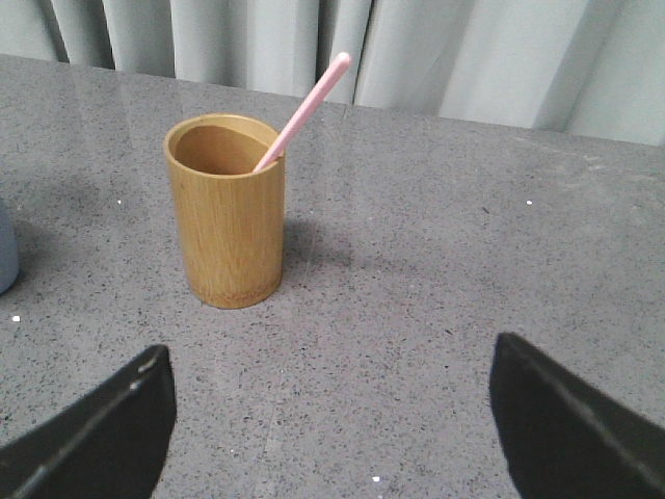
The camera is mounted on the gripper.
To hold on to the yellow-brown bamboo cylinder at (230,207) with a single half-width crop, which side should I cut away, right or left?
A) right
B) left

A

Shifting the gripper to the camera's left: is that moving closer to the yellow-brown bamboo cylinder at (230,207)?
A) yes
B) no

A

